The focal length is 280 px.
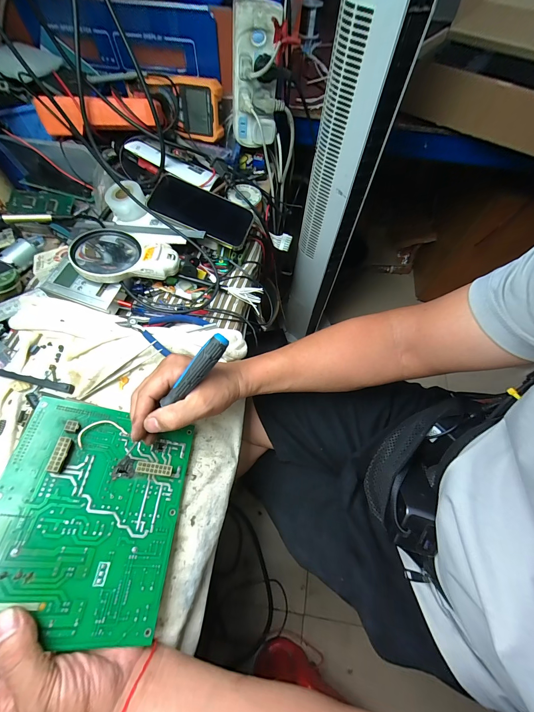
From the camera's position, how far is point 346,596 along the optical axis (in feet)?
1.215

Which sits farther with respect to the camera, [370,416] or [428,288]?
[428,288]

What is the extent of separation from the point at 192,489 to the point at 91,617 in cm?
12.4

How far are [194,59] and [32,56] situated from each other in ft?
0.900

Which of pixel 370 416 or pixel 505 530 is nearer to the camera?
pixel 505 530

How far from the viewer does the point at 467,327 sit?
0.278 meters

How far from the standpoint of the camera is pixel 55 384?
0.351 metres

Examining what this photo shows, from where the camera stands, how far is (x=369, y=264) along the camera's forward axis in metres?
1.319

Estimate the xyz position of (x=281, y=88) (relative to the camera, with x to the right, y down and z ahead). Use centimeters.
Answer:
(2.4, -45.1, 48.1)

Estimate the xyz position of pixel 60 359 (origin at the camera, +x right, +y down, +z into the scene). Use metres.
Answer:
(-0.280, 0.005, 0.379)

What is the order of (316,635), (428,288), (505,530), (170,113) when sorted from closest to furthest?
1. (505,530)
2. (170,113)
3. (316,635)
4. (428,288)

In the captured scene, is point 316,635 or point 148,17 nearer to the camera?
point 148,17

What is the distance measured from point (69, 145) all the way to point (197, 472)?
51.1 centimetres

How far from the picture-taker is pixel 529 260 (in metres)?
0.246

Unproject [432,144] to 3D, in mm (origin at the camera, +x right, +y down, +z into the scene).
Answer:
(353, -450, 612)

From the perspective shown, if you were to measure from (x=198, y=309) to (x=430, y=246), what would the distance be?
1239 mm

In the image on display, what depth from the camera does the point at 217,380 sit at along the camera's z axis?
0.304 meters

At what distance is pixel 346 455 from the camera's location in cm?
42.4

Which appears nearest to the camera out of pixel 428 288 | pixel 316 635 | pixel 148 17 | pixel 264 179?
pixel 148 17

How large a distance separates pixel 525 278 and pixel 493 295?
2.4 centimetres

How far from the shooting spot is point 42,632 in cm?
21.5

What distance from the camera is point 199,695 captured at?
8.61 inches

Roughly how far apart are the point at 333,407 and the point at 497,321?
0.233 meters
